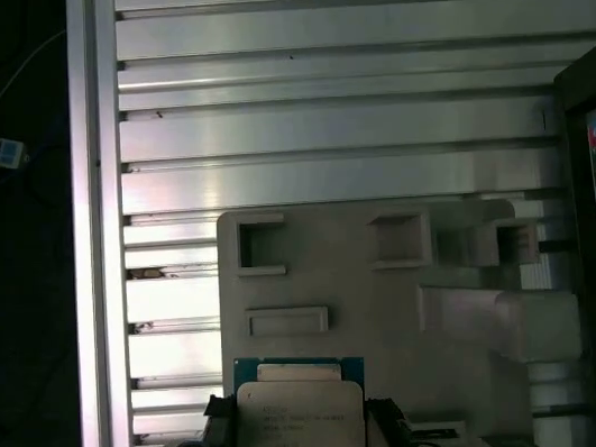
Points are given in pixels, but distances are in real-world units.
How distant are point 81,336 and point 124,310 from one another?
0.04 meters

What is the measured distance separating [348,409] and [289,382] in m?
0.02

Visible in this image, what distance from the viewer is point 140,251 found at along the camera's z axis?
321mm

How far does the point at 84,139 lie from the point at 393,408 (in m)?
0.29

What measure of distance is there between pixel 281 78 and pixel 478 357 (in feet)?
0.82

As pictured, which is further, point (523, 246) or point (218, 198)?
point (218, 198)

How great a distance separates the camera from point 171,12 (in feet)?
1.13

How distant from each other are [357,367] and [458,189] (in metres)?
0.22

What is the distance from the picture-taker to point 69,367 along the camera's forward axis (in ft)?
3.57

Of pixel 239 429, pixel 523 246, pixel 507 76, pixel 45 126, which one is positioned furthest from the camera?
pixel 45 126

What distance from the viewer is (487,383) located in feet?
1.04

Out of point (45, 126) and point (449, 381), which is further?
point (45, 126)

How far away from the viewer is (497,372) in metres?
0.32

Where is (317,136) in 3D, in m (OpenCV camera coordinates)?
(0.014, -0.065, 0.337)

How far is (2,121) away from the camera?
1151 mm

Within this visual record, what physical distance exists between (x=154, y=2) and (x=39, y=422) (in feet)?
3.74

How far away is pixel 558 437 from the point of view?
12.56 inches

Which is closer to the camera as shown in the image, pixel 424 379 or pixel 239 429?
pixel 239 429

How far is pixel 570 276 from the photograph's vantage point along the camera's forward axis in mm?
333

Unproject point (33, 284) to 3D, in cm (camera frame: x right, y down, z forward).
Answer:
(-68.6, 15.8, 110.1)

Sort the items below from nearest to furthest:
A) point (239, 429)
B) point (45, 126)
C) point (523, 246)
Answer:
point (239, 429) → point (523, 246) → point (45, 126)

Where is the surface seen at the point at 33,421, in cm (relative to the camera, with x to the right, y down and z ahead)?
(-68.0, 50.8, 107.2)

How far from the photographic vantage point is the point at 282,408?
140mm
